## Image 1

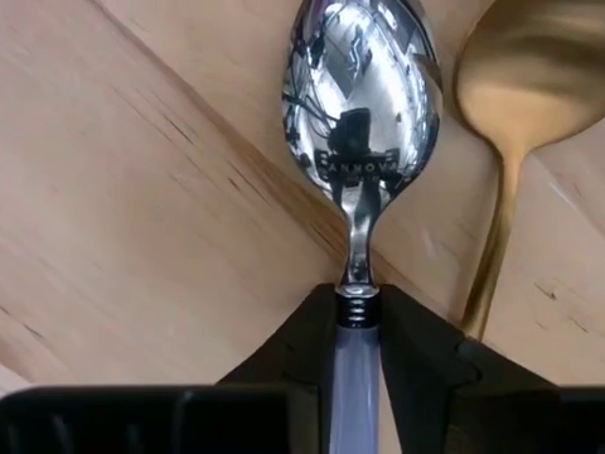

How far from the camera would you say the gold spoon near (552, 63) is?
Approximately 7.9 centimeters
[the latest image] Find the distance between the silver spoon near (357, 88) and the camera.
Approximately 8.0 centimeters
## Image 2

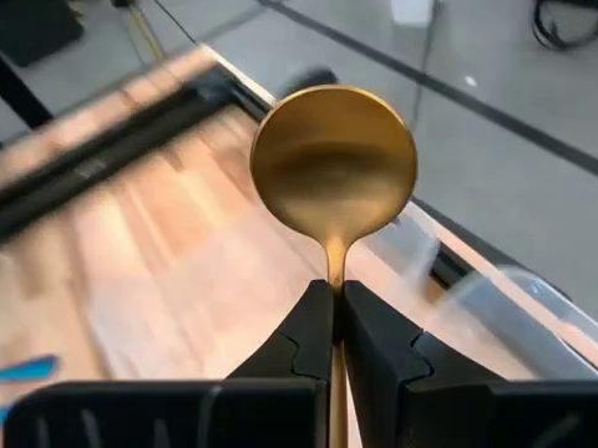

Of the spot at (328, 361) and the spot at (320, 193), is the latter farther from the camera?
Yes
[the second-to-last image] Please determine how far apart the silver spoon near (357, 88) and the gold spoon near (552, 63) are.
Approximately 4.0 centimeters
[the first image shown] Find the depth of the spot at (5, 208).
Approximately 9.6 centimeters
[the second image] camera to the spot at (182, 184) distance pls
Approximately 42.8 centimeters
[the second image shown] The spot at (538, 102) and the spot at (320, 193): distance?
Approximately 175.5 centimeters
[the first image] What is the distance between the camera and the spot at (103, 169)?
Approximately 9.3 centimeters
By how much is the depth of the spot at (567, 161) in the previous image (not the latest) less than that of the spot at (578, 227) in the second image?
109.8 centimeters
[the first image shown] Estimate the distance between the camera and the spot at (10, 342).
Approximately 10.6 centimeters
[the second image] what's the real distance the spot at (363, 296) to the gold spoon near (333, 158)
Approximately 3.5 centimeters
